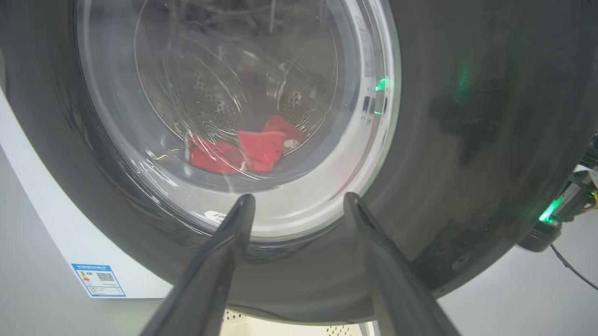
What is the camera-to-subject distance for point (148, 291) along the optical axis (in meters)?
0.448

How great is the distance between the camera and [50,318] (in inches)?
16.41

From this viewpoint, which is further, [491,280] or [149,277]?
[491,280]

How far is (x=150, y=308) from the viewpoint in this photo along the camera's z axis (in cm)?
46.4

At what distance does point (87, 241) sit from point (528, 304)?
1018mm

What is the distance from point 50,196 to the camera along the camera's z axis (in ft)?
0.973

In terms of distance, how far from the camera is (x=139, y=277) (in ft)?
1.371

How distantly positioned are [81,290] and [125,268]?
0.200 m

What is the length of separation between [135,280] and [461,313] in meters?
0.731

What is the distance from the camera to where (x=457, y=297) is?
1.890 feet

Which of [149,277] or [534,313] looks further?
[534,313]

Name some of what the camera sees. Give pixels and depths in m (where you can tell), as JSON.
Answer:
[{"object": "washing machine", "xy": [55, 234], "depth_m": 0.336}, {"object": "red clothes", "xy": [248, 149]}, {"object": "door glass", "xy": [233, 93]}]

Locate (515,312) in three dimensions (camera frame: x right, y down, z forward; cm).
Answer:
(56.3, 38.8, 55.3)

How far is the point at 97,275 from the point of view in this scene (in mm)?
403

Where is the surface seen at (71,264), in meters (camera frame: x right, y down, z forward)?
(-0.396, 0.178, 0.379)

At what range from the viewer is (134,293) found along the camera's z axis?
0.446m

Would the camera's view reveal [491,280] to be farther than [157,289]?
Yes

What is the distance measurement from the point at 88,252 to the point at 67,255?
0.127ft
